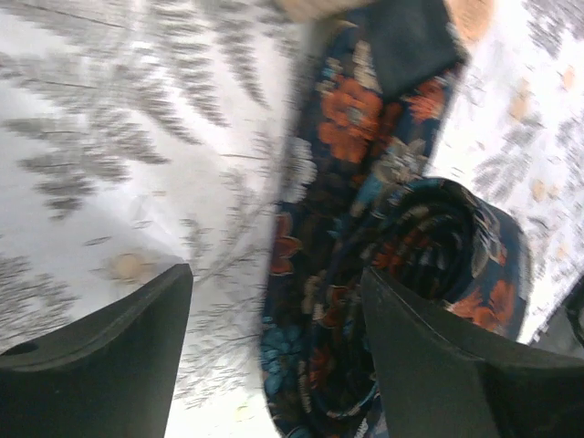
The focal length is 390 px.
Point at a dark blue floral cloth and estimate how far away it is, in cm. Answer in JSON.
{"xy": [368, 214], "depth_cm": 16.7}
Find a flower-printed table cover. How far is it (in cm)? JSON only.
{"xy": [94, 114], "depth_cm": 12.4}
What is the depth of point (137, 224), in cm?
14.0
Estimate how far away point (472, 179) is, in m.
0.218
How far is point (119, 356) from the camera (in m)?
0.081
